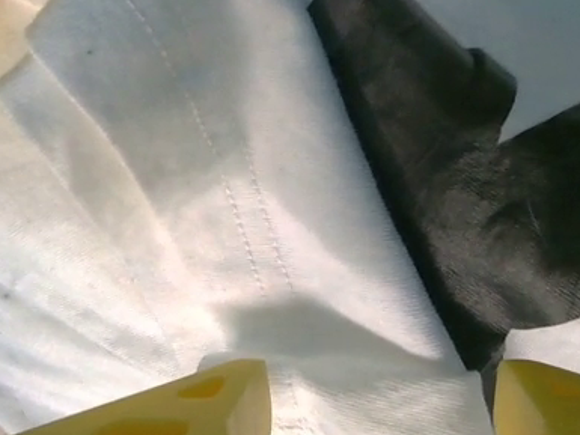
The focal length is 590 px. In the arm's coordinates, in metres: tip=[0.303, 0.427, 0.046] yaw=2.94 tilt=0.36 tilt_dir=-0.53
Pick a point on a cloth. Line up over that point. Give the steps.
Cloth: at (134, 200)
Going straight down, the gripper lands at: (424, 303)
Gap right in the image ≈ -0.066 m
Gap up in the image ≈ 0.013 m
Image right, in the arm's axes = (cos(yaw), sin(yaw)) = (cos(2.94), sin(2.94)) = (-0.980, 0.200)
Image up, in the arm's axes = (-sin(yaw), cos(yaw)) = (-0.200, -0.980)
Move = gap right × image right + gap up × image up = -0.066 × (-0.980, 0.200) + 0.013 × (-0.200, -0.980) = (0.062, -0.026) m
Target = tip + move = (0.303, 0.427) + (0.062, -0.026) = (0.365, 0.401) m
Distance to move = √(0.062² + (-0.026)²) = 0.067 m
Already lined up (within 0.02 m)? 0.067 ≥ 0.02, so no
